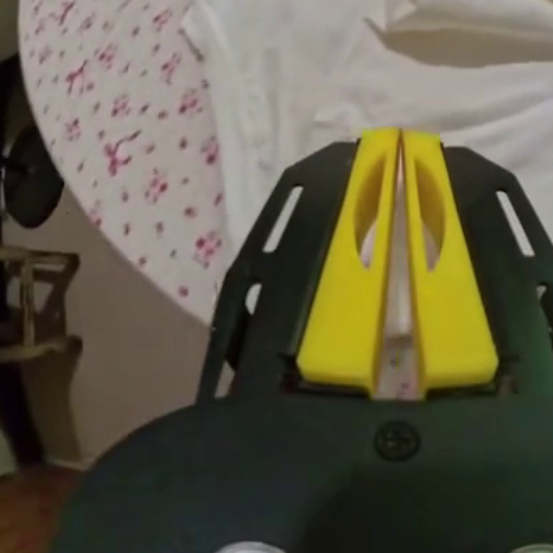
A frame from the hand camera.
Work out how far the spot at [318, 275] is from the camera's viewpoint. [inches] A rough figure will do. Maybe 3 inches.
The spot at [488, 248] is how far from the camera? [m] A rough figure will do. Its depth is about 0.07 meters.
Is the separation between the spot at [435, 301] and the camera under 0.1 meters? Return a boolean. True
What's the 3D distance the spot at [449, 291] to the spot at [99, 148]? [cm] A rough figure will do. They're about 23 centimeters apart.
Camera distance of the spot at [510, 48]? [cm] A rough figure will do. Its depth is about 14 centimeters.
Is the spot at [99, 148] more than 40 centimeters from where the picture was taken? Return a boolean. False
